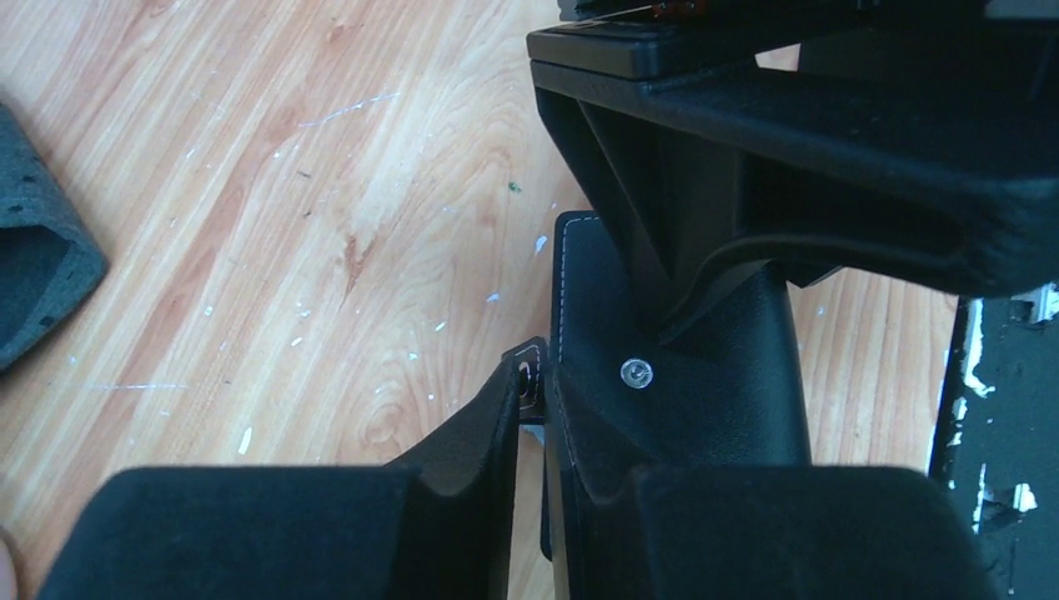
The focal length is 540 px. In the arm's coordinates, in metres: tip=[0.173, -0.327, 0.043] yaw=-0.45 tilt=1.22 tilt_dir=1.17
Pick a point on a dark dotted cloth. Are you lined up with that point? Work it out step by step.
Dark dotted cloth: pixel (53, 263)
Going straight down, the gripper lands at: (551, 394)
Gap right in the picture ≈ -0.205 m
Gap up in the picture ≈ 0.053 m
Picture right, in the arm's axes = (cos(yaw), sin(yaw)) = (cos(-0.45), sin(-0.45)) = (0.900, -0.435)
Picture up, in the arm's axes = (-sin(yaw), cos(yaw)) = (0.435, 0.900)
Move = gap right × picture right + gap up × picture up = -0.205 × (0.900, -0.435) + 0.053 × (0.435, 0.900) = (-0.161, 0.137) m
New position = tip + move = (0.173, -0.327) + (-0.161, 0.137) = (0.012, -0.190) m
Distance to move = √((-0.161)² + 0.137²) = 0.211 m
Lined up (within 0.02 m)? 0.211 ≥ 0.02, so no
